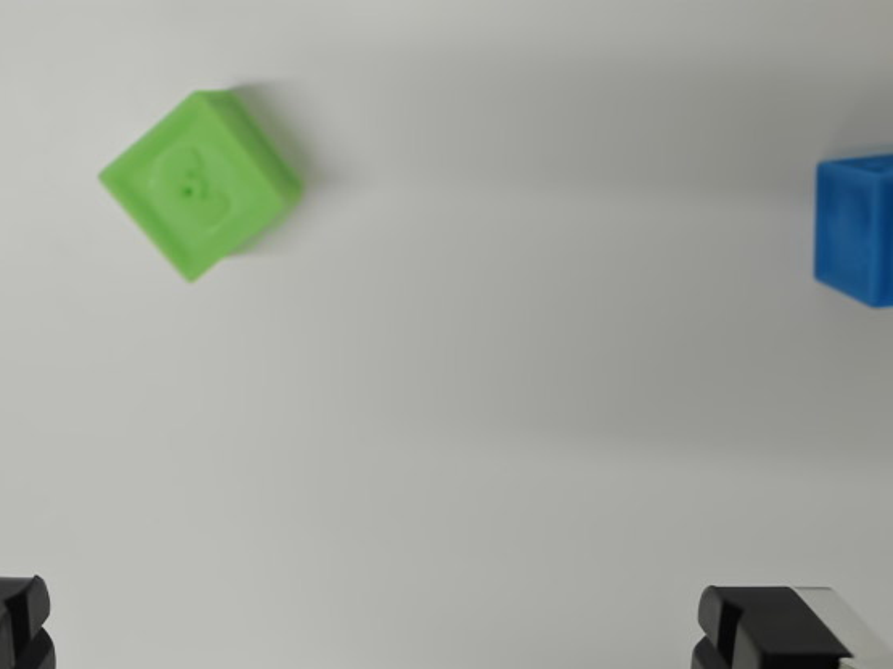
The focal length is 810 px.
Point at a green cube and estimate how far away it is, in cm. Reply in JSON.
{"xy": [203, 185], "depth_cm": 33.1}
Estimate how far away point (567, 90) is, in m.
0.359
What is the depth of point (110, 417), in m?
0.421
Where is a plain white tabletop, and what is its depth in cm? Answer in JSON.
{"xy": [396, 468], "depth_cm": 42.4}
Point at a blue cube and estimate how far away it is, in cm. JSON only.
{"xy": [858, 227], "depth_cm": 33.9}
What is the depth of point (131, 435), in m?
0.424
